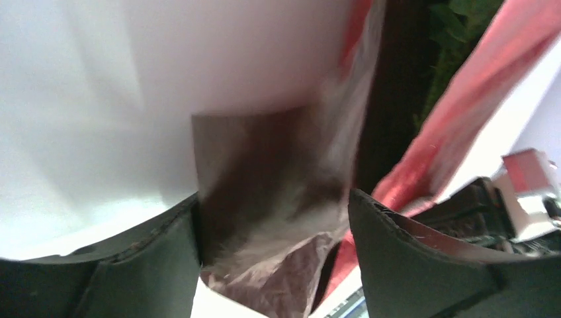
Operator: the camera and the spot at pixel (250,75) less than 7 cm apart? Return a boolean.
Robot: false
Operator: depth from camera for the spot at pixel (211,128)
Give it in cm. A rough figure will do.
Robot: Maybe 14 cm.
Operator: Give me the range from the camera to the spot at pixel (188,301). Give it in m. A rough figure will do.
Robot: It's about 0.11 m away.
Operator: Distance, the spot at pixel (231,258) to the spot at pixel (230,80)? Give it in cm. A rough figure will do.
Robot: They're about 9 cm apart.
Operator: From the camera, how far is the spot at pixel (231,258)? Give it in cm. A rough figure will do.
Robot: That's 15 cm.
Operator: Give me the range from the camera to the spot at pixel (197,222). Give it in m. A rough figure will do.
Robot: The spot at pixel (197,222) sits about 0.12 m away.
